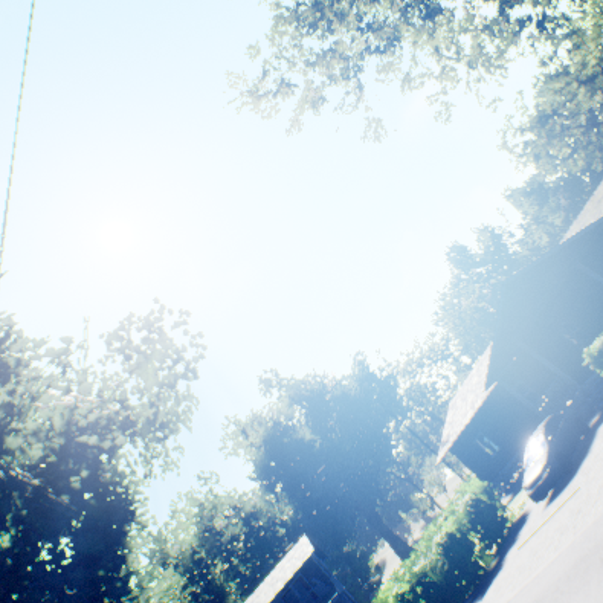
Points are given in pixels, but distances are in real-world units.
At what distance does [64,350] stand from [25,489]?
3295 mm

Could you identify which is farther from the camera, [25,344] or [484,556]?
[484,556]

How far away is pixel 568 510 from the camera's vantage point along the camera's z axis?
46.2ft

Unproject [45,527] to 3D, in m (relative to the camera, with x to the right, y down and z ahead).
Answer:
(-6.15, 5.41, 13.24)

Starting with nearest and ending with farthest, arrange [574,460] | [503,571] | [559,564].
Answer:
1. [559,564]
2. [503,571]
3. [574,460]

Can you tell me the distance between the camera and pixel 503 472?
106 ft

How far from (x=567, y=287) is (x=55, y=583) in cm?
2579

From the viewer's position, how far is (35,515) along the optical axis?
43.5 ft

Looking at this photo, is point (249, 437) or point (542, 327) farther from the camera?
point (249, 437)

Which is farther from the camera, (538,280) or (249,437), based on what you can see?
(249,437)

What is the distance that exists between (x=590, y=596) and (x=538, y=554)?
5.53m

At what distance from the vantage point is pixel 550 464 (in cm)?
1784

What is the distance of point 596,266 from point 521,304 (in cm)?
566

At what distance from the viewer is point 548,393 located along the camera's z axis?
23.7m

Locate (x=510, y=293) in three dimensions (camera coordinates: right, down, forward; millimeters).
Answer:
(10538, -451, 23527)

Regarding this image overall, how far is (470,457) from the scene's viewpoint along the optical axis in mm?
33569

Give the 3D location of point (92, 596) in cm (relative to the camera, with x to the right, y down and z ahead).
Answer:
(-554, 788, 1477)

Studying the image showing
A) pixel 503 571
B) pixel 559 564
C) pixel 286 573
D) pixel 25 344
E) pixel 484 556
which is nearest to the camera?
pixel 559 564

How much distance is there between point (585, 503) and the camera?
1295 cm

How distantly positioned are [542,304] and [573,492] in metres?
9.79

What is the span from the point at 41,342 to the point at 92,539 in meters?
5.56

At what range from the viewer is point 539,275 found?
2231 cm

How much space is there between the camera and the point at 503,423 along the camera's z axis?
31233 millimetres
